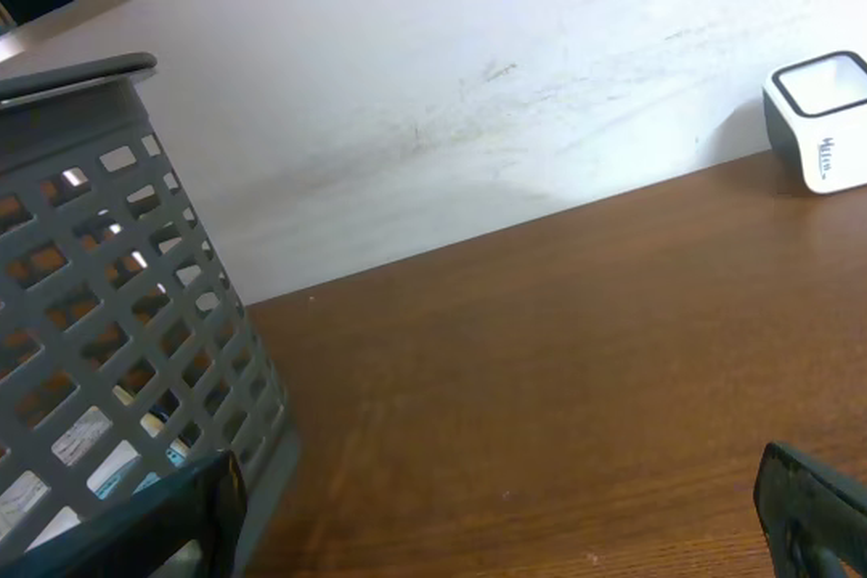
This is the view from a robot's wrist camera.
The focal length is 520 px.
how much do we shift the wrist sideways to center the fingers on the basket at 100,321
Use mm. No need to be exact. Say it as you would aloud.
=> one hundred ninety-eight millimetres left
How far to go forward till I'm level with the basket at 100,321 (mm)? No need to be exact. Say it as you would aloud.
=> one hundred forty-nine millimetres
